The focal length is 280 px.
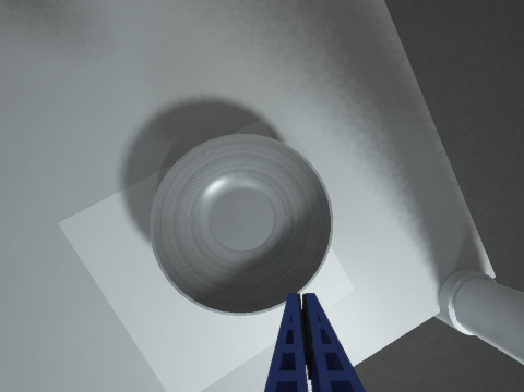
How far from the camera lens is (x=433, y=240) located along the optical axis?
39.2 centimetres

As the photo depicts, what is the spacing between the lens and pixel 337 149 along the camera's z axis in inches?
14.59

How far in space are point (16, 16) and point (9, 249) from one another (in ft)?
0.832

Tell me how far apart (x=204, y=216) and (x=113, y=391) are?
0.230m

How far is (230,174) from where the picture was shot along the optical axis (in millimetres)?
342

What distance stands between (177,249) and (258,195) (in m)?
0.114

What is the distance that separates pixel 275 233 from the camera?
355mm

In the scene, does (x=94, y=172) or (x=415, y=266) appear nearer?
(x=94, y=172)

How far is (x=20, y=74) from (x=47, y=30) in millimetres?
57

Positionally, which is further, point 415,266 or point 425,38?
point 425,38

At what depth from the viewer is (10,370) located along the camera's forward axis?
323 millimetres

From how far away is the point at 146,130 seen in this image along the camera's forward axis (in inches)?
13.30

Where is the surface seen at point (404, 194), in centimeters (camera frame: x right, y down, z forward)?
(20.1, -0.2, 38.5)

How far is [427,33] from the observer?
124.9 cm

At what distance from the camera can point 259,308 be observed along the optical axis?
11.86 inches

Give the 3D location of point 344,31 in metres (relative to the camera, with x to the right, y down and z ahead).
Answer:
(0.111, -0.218, 0.369)

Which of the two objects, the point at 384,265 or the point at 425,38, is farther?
the point at 425,38
